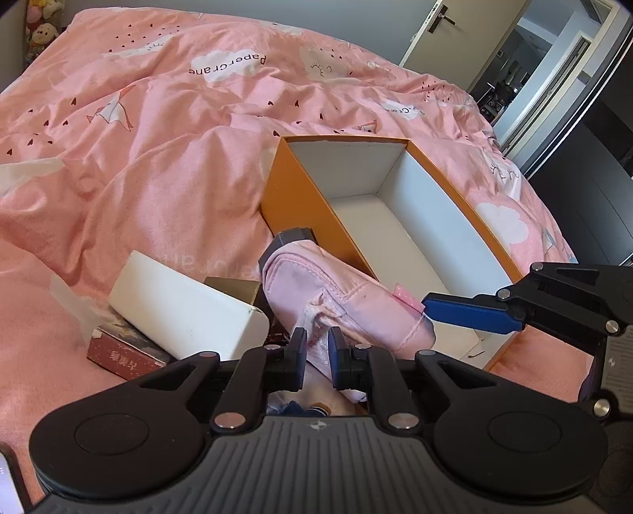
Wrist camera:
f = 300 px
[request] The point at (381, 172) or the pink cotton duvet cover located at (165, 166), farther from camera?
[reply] the point at (381, 172)
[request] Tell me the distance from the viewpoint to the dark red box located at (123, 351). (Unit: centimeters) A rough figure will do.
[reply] 16 centimeters
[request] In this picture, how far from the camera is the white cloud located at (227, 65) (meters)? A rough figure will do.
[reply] 0.50 meters
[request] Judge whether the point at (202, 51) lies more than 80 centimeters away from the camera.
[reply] no
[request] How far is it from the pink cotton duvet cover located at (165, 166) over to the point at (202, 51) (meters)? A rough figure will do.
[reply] 0.40 meters
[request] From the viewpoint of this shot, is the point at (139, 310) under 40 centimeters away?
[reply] yes
